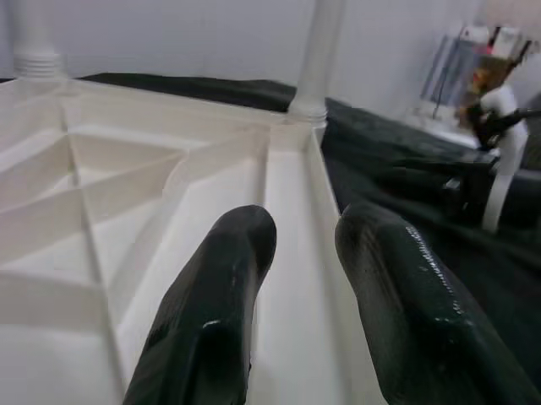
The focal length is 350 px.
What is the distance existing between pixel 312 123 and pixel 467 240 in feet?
0.711

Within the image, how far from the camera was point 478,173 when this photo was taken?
0.317m

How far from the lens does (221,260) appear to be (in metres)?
0.067

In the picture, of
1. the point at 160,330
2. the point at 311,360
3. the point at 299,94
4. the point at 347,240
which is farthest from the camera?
the point at 299,94

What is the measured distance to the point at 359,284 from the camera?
0.081m

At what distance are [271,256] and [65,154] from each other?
266 mm

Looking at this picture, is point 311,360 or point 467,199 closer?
point 311,360

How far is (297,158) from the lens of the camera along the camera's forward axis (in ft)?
1.232

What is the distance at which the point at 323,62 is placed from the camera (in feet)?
1.343

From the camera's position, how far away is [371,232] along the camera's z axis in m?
0.075

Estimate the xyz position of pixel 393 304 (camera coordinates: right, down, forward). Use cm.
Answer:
(2.2, 1.9, 6.3)

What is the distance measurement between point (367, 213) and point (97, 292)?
12.9 cm

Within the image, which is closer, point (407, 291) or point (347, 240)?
point (407, 291)

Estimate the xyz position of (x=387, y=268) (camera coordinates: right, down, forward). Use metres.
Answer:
(0.022, 0.013, 0.066)

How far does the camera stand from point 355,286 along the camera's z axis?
0.284 feet

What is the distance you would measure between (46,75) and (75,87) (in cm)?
6.0

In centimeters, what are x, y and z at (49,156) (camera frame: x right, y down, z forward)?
(-17.9, -3.5, 27.3)

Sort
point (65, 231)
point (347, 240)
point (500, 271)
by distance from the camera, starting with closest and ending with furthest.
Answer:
point (347, 240) → point (65, 231) → point (500, 271)

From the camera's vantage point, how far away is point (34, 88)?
1.349 ft

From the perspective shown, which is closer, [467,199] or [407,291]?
[407,291]

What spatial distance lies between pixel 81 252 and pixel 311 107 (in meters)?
0.315

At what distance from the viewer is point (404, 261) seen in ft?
0.211
